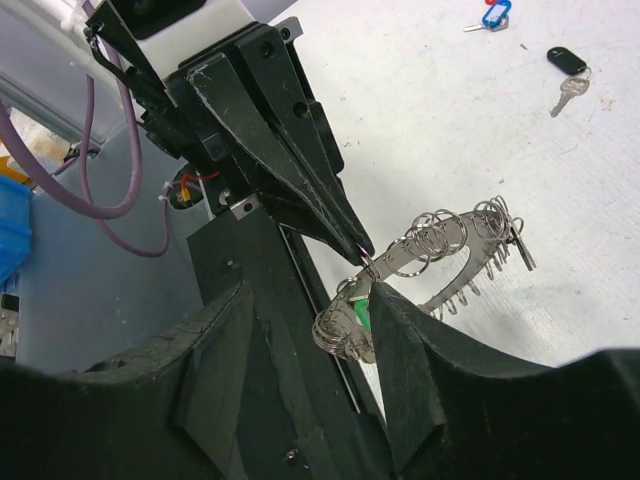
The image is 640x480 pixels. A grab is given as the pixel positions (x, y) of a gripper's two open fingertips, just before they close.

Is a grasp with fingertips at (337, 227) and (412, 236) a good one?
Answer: No

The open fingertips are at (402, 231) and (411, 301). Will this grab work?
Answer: Yes

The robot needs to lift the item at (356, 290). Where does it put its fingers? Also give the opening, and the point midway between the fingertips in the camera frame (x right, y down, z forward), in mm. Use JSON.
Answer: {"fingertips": [[372, 246], [426, 309]], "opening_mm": 49, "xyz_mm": [44, 21, 219]}

